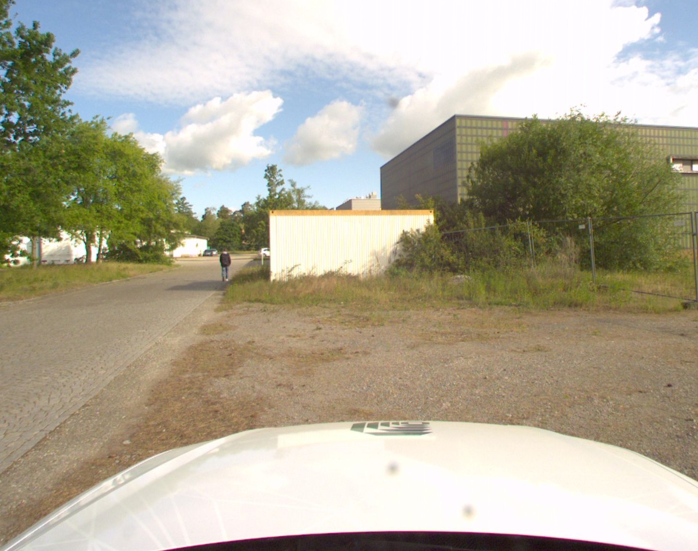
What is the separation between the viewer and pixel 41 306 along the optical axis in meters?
14.8

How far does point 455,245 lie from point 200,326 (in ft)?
36.3

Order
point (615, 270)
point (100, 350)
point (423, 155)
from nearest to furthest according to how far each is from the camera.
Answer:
1. point (100, 350)
2. point (615, 270)
3. point (423, 155)

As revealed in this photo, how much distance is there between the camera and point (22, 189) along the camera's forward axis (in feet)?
52.4

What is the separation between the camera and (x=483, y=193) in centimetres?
1981

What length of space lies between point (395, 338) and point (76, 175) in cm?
1414

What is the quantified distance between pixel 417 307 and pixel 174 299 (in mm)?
7952

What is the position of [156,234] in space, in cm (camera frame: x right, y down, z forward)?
(-1695, -370, 4418)

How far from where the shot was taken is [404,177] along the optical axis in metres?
46.0

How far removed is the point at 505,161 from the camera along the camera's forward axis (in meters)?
19.8

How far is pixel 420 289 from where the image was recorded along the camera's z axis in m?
14.8

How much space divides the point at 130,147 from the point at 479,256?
2739cm

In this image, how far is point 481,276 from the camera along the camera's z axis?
48.2 feet

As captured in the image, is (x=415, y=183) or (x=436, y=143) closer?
(x=436, y=143)

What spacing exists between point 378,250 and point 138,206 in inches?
881

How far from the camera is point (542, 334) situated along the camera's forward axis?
7542mm

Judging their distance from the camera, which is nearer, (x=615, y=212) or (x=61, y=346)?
(x=61, y=346)

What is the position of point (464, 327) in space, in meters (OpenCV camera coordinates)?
(2.05, 0.89, 8.41)

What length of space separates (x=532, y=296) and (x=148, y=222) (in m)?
37.1

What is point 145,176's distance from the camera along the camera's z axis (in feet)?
114

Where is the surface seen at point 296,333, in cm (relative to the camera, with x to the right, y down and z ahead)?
(-86, 96, 841)

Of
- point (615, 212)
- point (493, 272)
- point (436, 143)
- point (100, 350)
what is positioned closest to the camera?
point (100, 350)

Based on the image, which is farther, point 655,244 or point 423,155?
point 423,155
